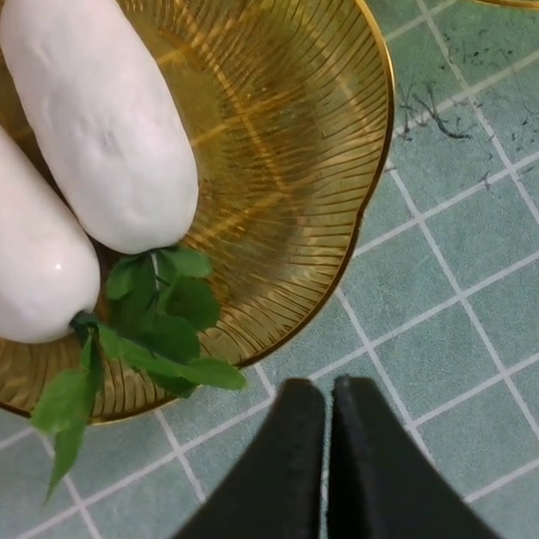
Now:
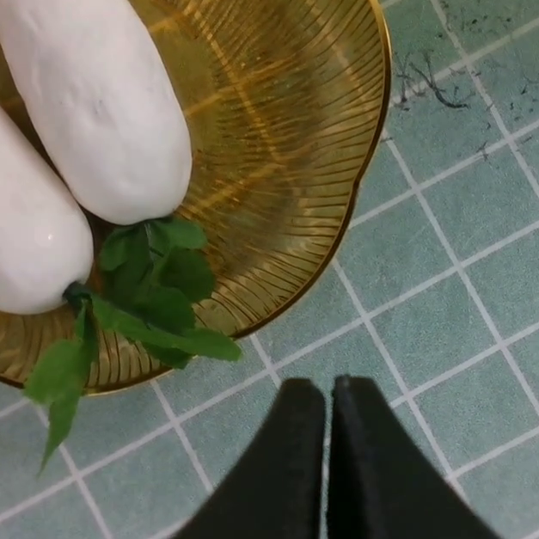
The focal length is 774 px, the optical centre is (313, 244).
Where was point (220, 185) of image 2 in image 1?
[225, 214]
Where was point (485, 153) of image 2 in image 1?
[487, 183]
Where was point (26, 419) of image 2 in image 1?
[31, 448]
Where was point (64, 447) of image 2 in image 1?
[68, 476]
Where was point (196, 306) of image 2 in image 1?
[201, 335]
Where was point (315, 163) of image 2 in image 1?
[320, 193]
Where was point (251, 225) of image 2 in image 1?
[256, 254]
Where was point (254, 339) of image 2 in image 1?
[259, 368]
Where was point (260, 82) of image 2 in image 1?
[265, 112]
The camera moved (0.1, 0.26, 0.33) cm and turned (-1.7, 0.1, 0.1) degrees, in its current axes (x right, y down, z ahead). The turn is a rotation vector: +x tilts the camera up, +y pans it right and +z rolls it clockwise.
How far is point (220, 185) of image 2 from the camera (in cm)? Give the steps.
Match in image 1: (225, 214)
Lens distortion: small
Corrected for the turn = (225, 214) rotated by (1.7, -0.1, -0.1) degrees = (223, 191)
Shift in y = 191 - 185 = 6 px, too small to triangulate
Estimated depth ≈ 34.2 cm
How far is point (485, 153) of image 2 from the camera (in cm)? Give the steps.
Match in image 1: (487, 183)
Lens distortion: small
Corrected for the turn = (487, 183) rotated by (1.7, -0.1, -0.1) degrees = (486, 160)
Shift in y = 160 - 153 = 7 px, too small to triangulate
Estimated depth ≈ 34.7 cm
